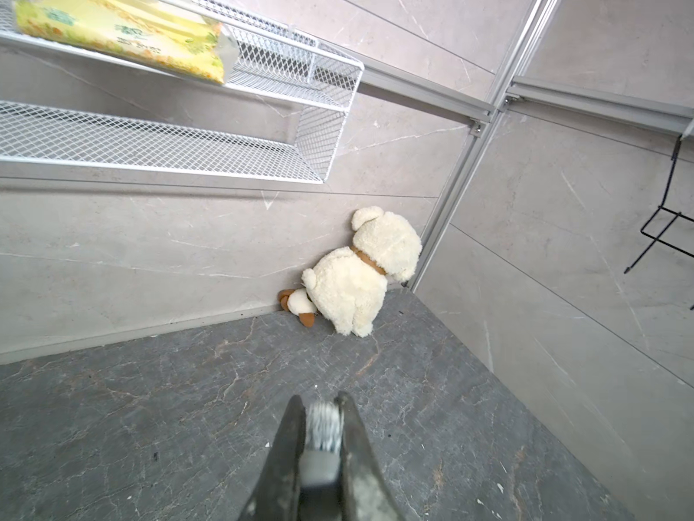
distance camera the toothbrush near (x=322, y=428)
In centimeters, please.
about 7.4 cm
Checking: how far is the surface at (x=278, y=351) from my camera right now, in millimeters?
about 498 mm
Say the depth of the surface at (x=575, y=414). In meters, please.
about 0.586 m
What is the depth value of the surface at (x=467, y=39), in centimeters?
about 50.7 cm
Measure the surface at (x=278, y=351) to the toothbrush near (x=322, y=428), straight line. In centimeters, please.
about 45.2 cm
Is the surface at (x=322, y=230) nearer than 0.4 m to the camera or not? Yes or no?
no
